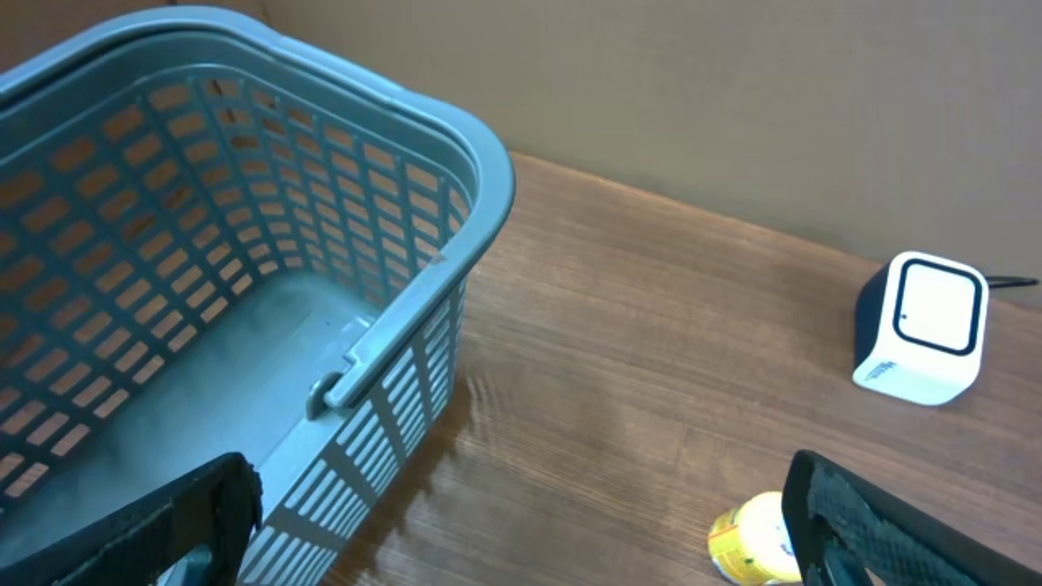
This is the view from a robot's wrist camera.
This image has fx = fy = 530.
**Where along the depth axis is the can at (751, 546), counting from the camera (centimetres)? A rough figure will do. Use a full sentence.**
The can at (751, 546) is at a depth of 37 centimetres.

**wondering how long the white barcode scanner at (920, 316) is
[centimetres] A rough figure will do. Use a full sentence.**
The estimated length of the white barcode scanner at (920, 316) is 14 centimetres.

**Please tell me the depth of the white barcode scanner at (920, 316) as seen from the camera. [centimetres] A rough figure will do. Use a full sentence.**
The distance between the camera and the white barcode scanner at (920, 316) comes out to 49 centimetres.

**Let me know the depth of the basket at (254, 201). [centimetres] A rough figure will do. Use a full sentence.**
Seen from the camera, the basket at (254, 201) lies at a depth of 45 centimetres.

